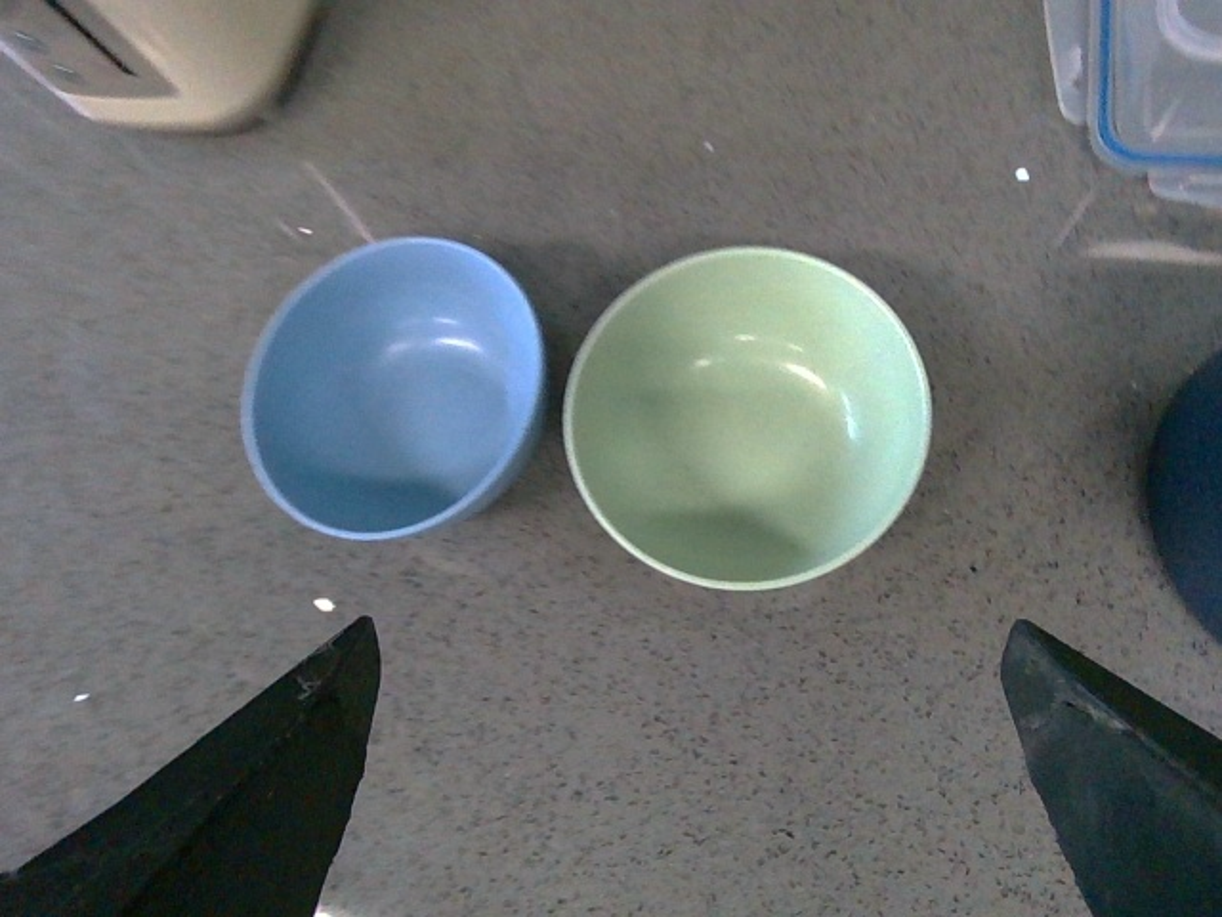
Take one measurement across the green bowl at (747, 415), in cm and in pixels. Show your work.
Real size ≈ 13.2 cm
Opposite edges: (562, 419), (930, 419)
Size in the image = 930 − 562 = 368 px
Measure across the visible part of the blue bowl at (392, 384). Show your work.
Real size ≈ 13.0 cm
Opposite edges: (240, 419), (545, 358)
Size in the image = √((545 − 240)² + (419 − 358)²) = 311 px
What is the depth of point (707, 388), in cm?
33.1
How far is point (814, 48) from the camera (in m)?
0.374
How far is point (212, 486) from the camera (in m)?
0.377
